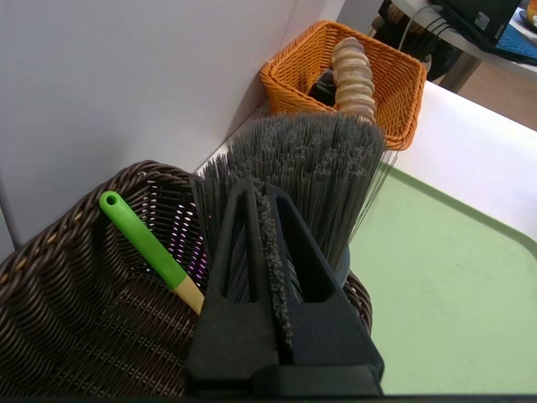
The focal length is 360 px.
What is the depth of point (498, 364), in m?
0.35
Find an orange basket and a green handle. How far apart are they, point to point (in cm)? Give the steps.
Orange basket: at (291, 71), depth ≈ 51.7 cm
Green handle: at (117, 210), depth ≈ 22.9 cm
Offset across the image ≈ 25.1 cm
Depth offset = 51.7 − 22.9 = 28.8 cm
Straight-line distance = √(offset across the image² + depth offset²) = √(25.1² + 28.8²) = 38.2 cm
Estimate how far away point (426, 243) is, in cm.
43.6
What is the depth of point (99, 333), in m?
0.28
